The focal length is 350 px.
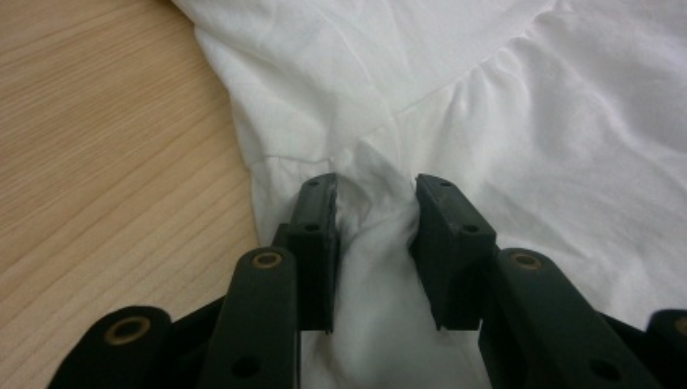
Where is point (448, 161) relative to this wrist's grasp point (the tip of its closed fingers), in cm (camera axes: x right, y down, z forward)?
(2.6, -1.9, 0.6)

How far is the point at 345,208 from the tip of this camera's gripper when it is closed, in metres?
0.017

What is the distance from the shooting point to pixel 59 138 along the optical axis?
0.130 meters

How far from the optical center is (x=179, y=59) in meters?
0.151

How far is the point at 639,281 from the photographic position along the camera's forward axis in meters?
0.096

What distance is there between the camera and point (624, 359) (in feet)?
0.158

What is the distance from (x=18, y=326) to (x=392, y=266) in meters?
0.107

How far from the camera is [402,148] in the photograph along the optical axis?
115 mm

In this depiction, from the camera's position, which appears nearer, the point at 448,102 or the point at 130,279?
the point at 130,279

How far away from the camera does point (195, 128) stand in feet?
0.441

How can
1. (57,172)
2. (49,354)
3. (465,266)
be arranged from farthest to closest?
(57,172), (49,354), (465,266)

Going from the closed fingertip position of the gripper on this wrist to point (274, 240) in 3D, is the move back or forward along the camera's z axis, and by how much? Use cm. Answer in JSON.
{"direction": "back", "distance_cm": 2.9}

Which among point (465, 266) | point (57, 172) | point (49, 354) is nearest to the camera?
point (465, 266)

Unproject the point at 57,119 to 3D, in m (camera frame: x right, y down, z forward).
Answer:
(-0.110, -0.029, 0.134)

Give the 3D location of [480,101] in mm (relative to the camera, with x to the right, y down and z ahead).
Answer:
(54, -37, 138)

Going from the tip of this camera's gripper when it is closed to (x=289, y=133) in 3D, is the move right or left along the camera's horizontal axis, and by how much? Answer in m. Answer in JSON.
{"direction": "left", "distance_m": 0.027}

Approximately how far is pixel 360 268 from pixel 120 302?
73 mm

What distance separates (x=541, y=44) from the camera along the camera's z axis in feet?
0.528

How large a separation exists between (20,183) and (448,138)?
0.150 m

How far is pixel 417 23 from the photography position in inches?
6.34

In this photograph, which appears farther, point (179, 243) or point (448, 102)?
point (448, 102)

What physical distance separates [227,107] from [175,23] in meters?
0.064

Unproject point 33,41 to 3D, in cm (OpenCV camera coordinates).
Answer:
(-13.7, -6.8, 15.4)

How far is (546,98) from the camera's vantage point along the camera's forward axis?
0.456 ft

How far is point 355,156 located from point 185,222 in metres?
0.061

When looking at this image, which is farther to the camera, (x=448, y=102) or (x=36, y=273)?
(x=448, y=102)

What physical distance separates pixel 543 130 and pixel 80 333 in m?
0.164
